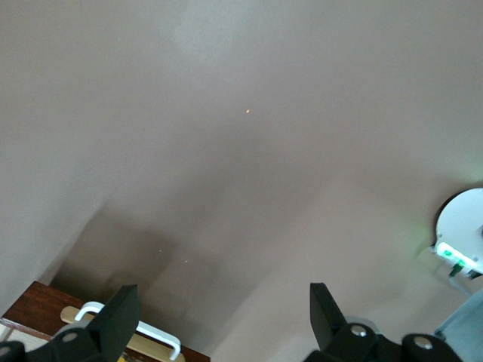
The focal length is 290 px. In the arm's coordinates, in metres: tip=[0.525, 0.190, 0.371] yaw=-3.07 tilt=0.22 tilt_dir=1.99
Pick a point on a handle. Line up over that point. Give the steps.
Handle: pixel (159, 335)
Spot straight below the gripper: (218, 149)
Offset right in the image ~ -0.102 m
Offset up in the image ~ -0.255 m
Image right, in the arm's axes = (cos(yaw), sin(yaw)) = (cos(-3.07), sin(-3.07)) = (-0.997, -0.072)
Image up, in the arm's axes = (-sin(yaw), cos(yaw)) = (0.072, -0.997)
Move = offset right * image right + offset up * image up = -0.102 * (-0.997, -0.072) + (-0.255) * (0.072, -0.997) = (0.083, 0.262) m
Target = tip + move = (0.525, 0.190) + (0.083, 0.262) = (0.608, 0.452) m
Length of the move = sqrt(0.083**2 + 0.262**2) = 0.275 m
Lined up already (within 0.02 m)? 0.275 >= 0.02, so no
